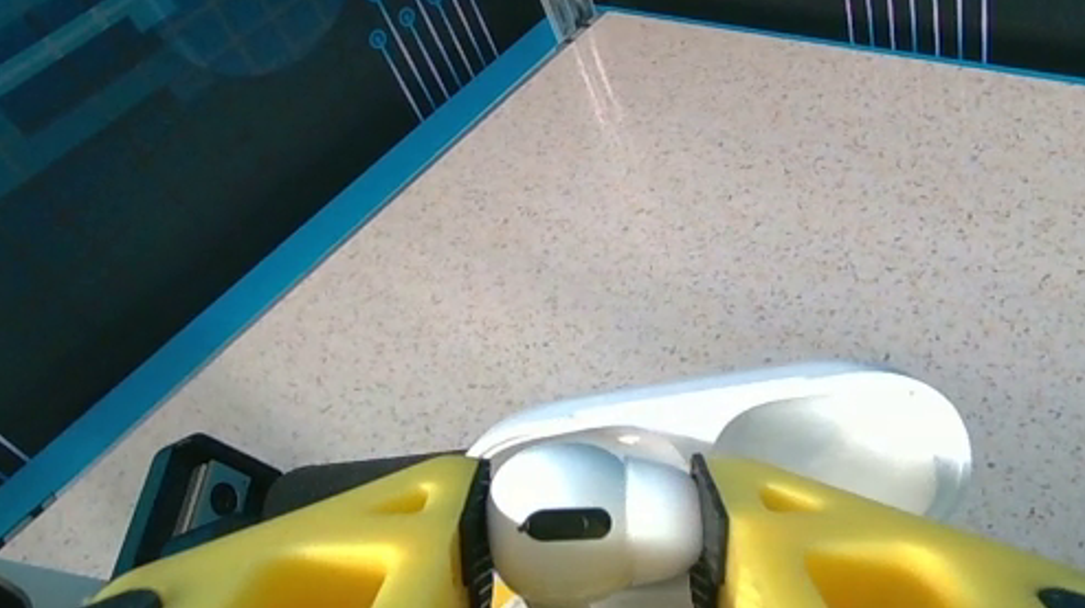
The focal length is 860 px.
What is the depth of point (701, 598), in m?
0.088
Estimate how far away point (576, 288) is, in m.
0.595
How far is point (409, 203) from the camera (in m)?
0.733
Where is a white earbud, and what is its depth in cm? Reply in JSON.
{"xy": [587, 523], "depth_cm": 8.2}
